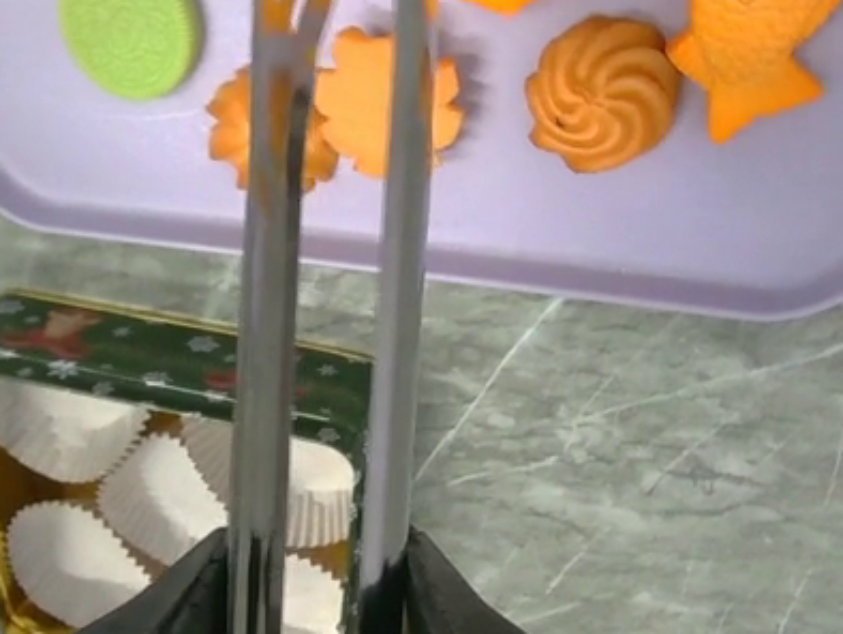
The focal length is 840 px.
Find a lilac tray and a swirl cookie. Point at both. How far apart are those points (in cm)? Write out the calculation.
Lilac tray: pixel (771, 223), depth ≈ 24.9 cm
Swirl cookie: pixel (604, 84), depth ≈ 22.6 cm
Offset in the image plane ≈ 6.5 cm
Depth offset = 24.9 - 22.6 = 2.3 cm
Straight-line distance = √(offset in the image plane² + depth offset²) = √(6.5² + 2.3²) = 6.9 cm
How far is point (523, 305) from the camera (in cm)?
29.0
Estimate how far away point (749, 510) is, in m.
0.317
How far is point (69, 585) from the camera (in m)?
0.415
